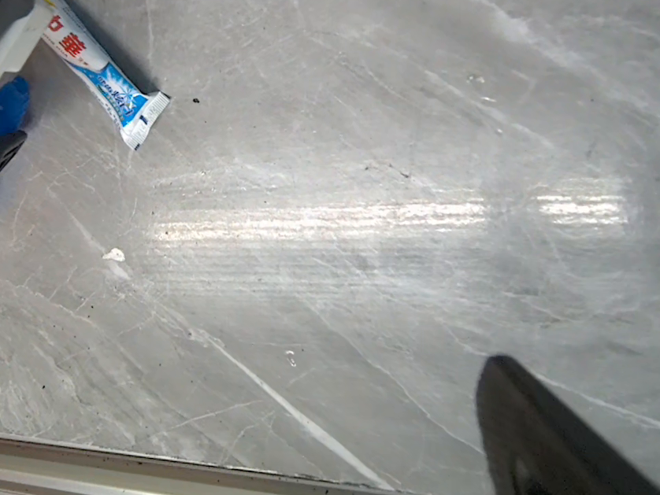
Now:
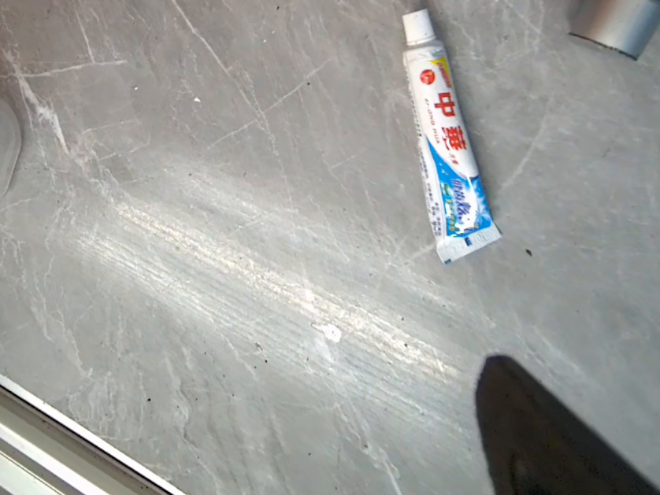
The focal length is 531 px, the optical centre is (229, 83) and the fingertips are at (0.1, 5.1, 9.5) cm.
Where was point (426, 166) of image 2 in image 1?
[82, 79]
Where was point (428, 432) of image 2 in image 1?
[222, 295]
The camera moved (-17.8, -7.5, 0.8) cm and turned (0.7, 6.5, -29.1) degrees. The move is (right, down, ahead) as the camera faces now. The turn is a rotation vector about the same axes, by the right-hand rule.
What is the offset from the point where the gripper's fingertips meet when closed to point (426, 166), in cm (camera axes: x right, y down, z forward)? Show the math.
Same point in image 1: (82, 79)
Lens distortion: small
Corrected for the turn = (82, 79) rotated by (-0.7, -6.5, 29.1) degrees = (37, -4)
Disparity in x = 37 - 426 = -389 px
Pixels from centre = 37 - 229 = -192 px
Depth = (focal length * move right - pixels from centre * move ahead) / disparity = (531 * (-17.8) - (-192) * 0.8) / (-389) = (-9451.8 - (-153.6)) / (-389) = -9298.2 / (-389) = 23.9 cm
Right of the camera ~ 8.9 cm
Down from the camera ~ 3.5 cm
From the fingertips = (right, down, depth) - fingertips = (8.9, 3.5, 23.9) - (0.1, 5.1, 9.5) = (8.8, -1.6, 14.4) cm
Is that point where the fingertips would close? no
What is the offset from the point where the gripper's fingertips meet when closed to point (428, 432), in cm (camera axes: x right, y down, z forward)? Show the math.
Same point in image 1: (222, 295)
Lens distortion: small
Corrected for the turn = (222, 295) rotated by (-0.7, -6.5, 29.1) degrees = (57, 260)
Disparity in x = 57 - 428 = -371 px
Pixels from centre = 57 - 229 = -172 px
Depth = (focal length * move right - pixels from centre * move ahead) / disparity = (531 * (-17.8) - (-172) * 0.8) / (-371) = (-9451.8 - (-137.6)) / (-371) = -9314.2 / (-371) = 25.1 cm
Right of the camera ~ 9.5 cm
Down from the camera ~ 15.4 cm
From the fingertips = (right, down, depth) - fingertips = (9.5, 15.4, 25.1) - (0.1, 5.1, 9.5) = (9.4, 10.3, 15.6) cm
Is that point where the fingertips would close? no
